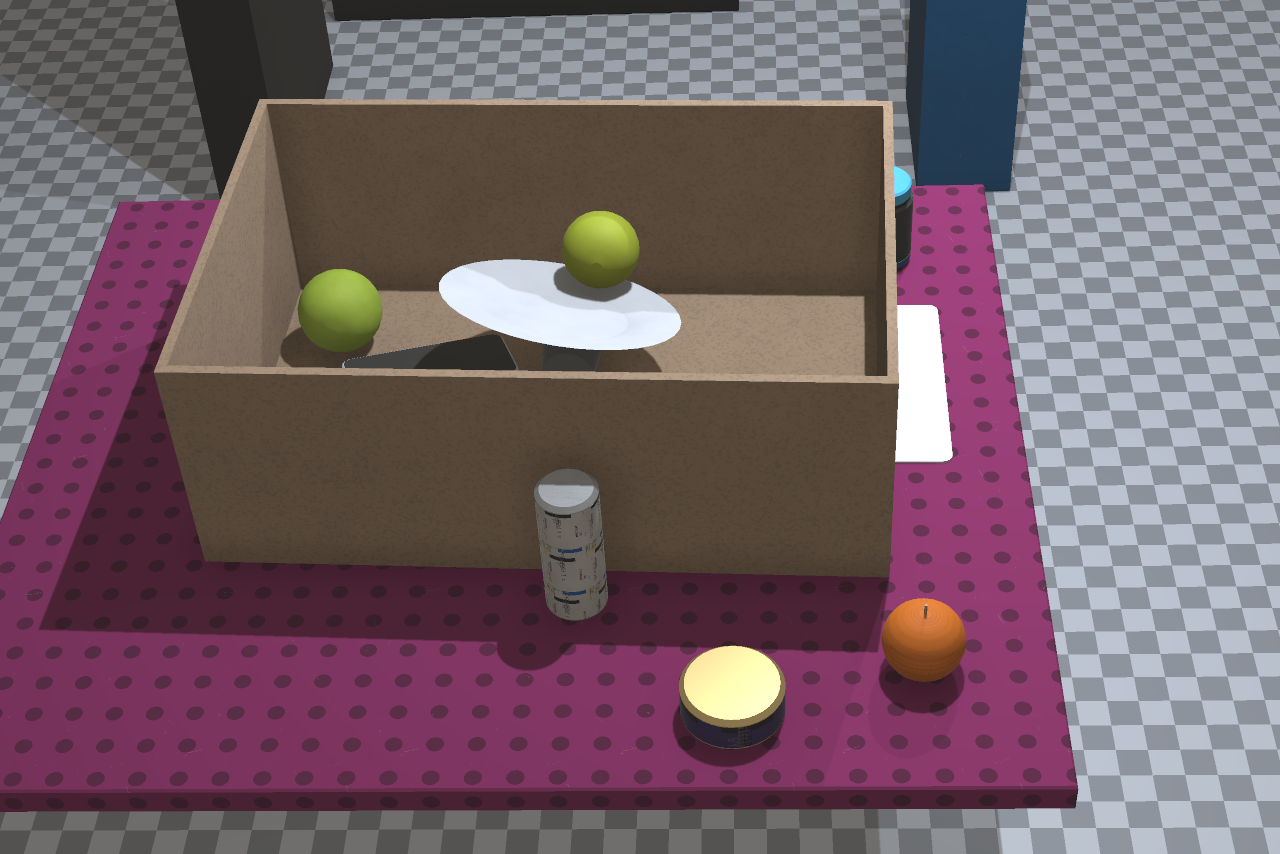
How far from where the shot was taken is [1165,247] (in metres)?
3.12

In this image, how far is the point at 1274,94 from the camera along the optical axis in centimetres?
341.3

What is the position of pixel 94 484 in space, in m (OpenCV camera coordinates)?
(-0.503, 0.053, 1.893)

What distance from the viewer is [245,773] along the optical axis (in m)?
1.63

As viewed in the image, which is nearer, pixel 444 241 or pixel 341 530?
pixel 341 530

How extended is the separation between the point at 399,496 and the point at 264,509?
0.12 meters

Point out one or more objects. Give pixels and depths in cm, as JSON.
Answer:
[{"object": "can", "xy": [571, 543], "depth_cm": 167.2}]

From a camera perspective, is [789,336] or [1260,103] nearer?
[789,336]

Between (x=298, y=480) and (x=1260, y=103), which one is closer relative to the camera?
(x=298, y=480)

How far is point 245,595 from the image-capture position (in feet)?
5.84

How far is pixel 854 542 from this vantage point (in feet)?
5.69

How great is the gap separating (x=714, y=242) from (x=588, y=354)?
0.20 m

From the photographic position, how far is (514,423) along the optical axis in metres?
1.67

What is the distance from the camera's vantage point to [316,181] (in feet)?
6.59

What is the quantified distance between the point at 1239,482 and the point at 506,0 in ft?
5.38

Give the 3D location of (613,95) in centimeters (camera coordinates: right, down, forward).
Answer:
(-4.5, -56.6, 350.7)

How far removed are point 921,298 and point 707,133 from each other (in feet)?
0.92

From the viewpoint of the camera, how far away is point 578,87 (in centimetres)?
353.0
